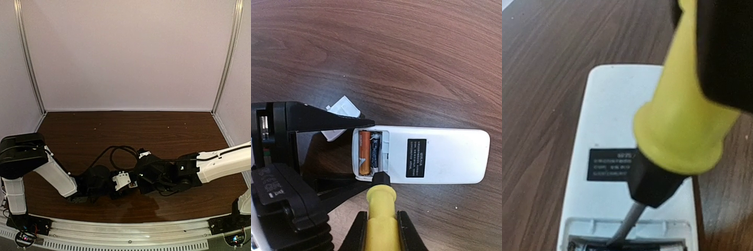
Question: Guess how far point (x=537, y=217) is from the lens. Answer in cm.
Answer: 14.5

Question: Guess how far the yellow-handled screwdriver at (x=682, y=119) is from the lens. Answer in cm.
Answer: 4.0

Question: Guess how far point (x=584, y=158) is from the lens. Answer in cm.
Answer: 11.0

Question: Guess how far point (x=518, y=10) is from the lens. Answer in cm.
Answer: 48.8

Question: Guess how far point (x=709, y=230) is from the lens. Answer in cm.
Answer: 10.4

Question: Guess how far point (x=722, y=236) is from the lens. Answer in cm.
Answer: 10.0

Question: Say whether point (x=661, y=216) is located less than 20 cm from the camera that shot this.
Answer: yes

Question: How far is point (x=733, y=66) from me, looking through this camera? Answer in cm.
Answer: 2.8

